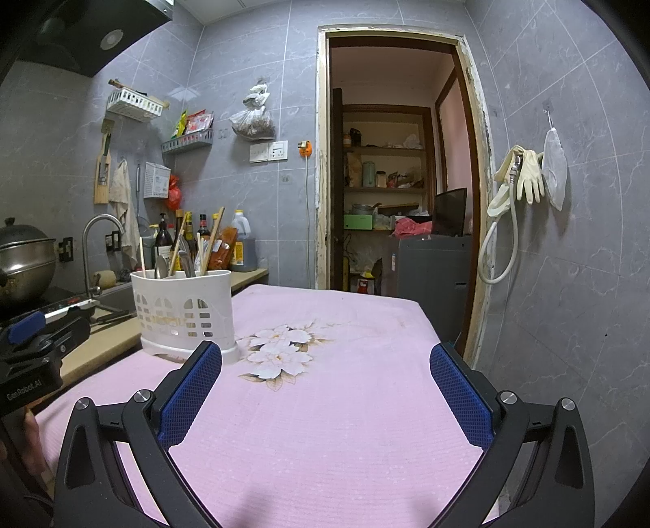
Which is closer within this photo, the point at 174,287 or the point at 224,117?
the point at 174,287

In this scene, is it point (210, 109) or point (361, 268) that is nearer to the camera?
point (210, 109)

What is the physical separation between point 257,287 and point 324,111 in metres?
0.779

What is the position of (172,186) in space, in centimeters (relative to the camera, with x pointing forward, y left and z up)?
(98.3, 70.8, 40.0)

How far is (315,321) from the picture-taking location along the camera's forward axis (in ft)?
1.604

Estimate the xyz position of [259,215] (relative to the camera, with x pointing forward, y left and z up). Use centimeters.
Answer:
(102.3, 26.6, 23.4)

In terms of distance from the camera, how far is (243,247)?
3.128ft

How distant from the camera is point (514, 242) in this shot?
753mm

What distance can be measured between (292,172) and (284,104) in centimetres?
33.4

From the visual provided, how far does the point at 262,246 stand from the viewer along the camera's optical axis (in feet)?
3.427

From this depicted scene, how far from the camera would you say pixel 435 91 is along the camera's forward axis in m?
1.651

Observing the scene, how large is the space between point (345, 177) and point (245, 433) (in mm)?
2236

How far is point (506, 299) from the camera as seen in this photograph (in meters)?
0.881

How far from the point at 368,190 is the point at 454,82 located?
1245 millimetres

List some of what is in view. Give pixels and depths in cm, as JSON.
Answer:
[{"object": "doorway", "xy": [398, 195], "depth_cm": 213.8}]

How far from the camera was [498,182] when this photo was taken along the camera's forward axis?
31.65 inches

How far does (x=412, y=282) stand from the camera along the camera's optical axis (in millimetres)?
1338
